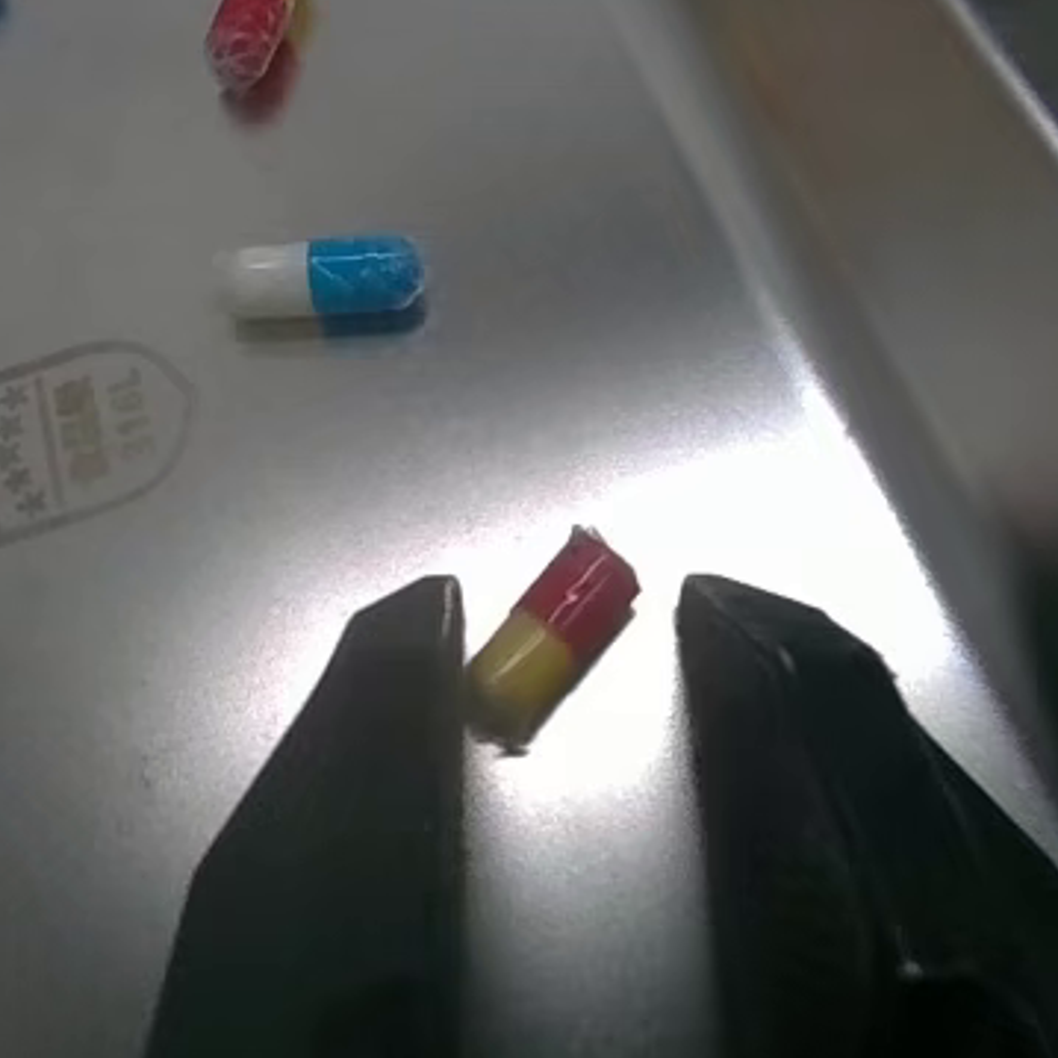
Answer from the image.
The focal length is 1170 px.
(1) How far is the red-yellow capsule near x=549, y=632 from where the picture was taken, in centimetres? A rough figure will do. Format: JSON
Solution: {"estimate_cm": 10}
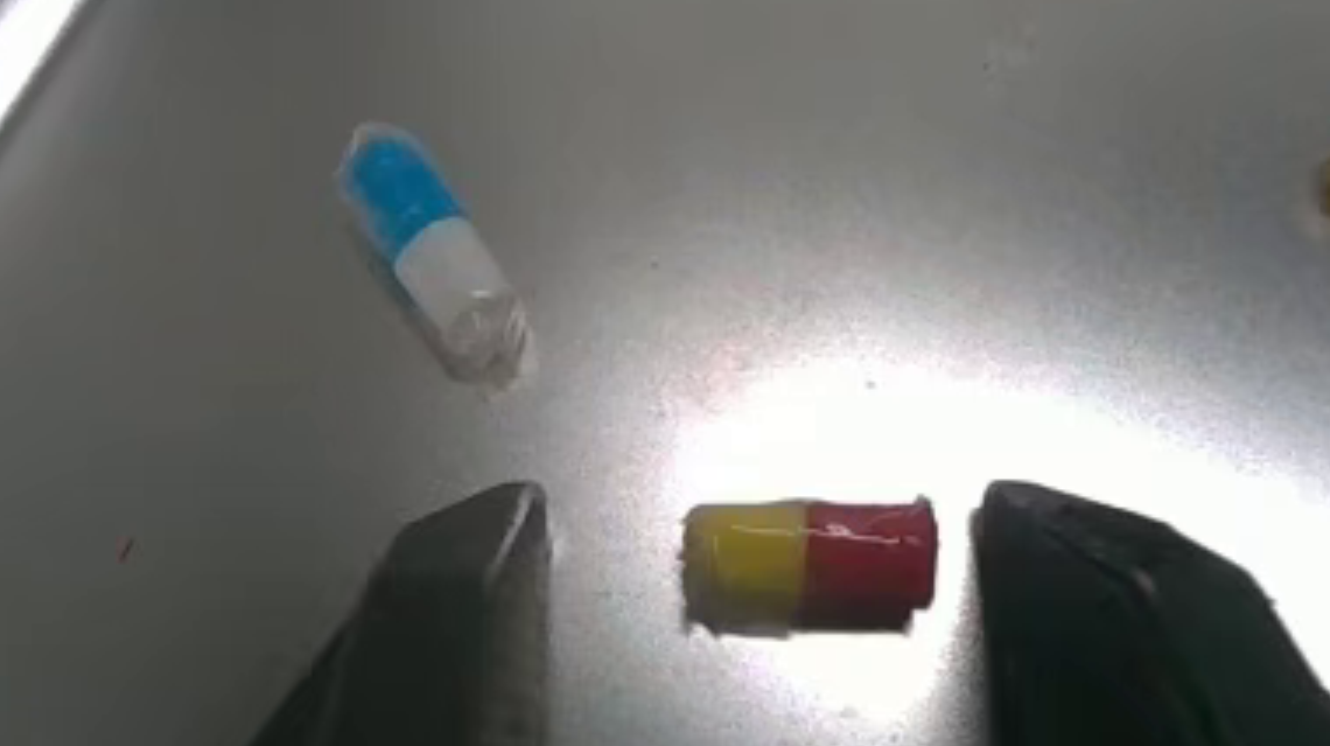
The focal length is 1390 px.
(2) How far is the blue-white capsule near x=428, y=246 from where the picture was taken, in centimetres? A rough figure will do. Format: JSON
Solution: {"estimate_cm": 11}
